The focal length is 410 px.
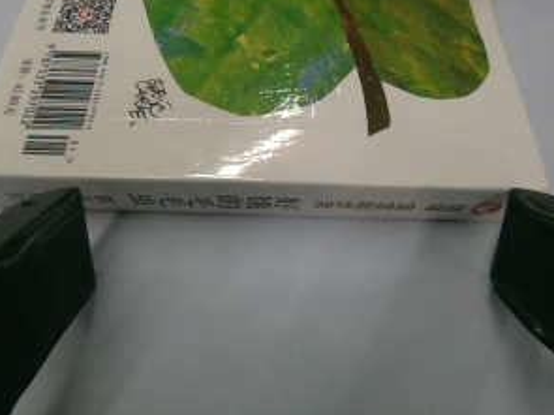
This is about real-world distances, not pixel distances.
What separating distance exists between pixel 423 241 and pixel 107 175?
0.077 metres

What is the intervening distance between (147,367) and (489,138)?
0.303 feet

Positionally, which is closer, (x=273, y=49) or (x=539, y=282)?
(x=539, y=282)

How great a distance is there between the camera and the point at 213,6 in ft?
0.363

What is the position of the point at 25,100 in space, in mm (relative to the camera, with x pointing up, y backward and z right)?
(26, -96, -61)

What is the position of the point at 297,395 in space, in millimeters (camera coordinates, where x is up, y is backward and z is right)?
(-41, -88, 4)

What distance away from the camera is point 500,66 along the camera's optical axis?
0.314 ft

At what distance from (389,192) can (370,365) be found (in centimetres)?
3.9

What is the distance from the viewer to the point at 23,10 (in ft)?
0.354

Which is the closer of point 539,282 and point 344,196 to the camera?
point 539,282

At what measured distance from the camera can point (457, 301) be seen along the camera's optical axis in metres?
0.097

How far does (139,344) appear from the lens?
0.090 m

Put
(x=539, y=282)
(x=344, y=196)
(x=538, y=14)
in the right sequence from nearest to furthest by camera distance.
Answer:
(x=539, y=282) → (x=344, y=196) → (x=538, y=14)

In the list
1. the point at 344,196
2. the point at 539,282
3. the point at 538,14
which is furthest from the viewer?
the point at 538,14

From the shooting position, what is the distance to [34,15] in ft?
0.352

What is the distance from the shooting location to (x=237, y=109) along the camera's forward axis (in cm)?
9.7

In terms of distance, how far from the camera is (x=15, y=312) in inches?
2.35

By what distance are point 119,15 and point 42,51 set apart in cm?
2.2

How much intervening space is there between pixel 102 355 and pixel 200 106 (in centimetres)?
6.1

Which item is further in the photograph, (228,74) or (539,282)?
(228,74)

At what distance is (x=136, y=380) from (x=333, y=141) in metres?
0.069

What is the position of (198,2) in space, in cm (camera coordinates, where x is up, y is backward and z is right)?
(5.6, -11.1, -2.2)

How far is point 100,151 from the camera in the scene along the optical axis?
3.62 inches
